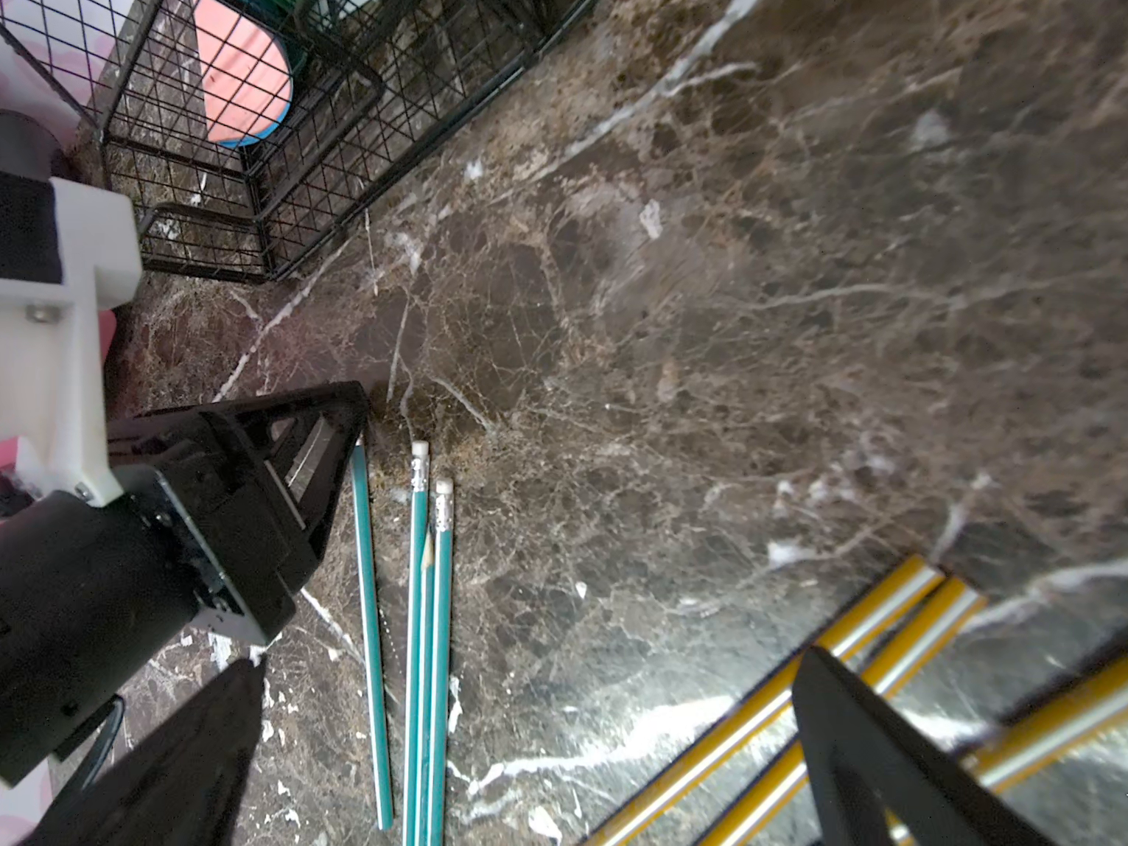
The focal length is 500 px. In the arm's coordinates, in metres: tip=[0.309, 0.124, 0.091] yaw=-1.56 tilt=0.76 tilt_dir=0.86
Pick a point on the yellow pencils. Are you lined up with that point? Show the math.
Yellow pencils: pixel (867, 629)
Going straight down, the gripper lands at: (663, 576)
Error right in the image ≈ 0.053 m
Error up in the image ≈ -0.003 m
Image right, in the arm's axes = (cos(yaw), sin(yaw)) = (cos(-1.56), sin(-1.56)) = (0.011, -1.000)
Image up, in the arm's axes = (-sin(yaw), cos(yaw)) = (1.000, 0.011)
Move = error right · image right + error up · image up = 0.053 · (0.011, -1.000) + (-0.003) · (1.000, 0.011) = (-0.002, -0.053) m
Target = tip + move = (0.309, 0.124) + (-0.002, -0.053) = (0.307, 0.071) m
Distance to move = √((-0.002)² + (-0.053)²) = 0.053 m
Lined up (within 0.02 m)? 0.053 ≥ 0.02, so no
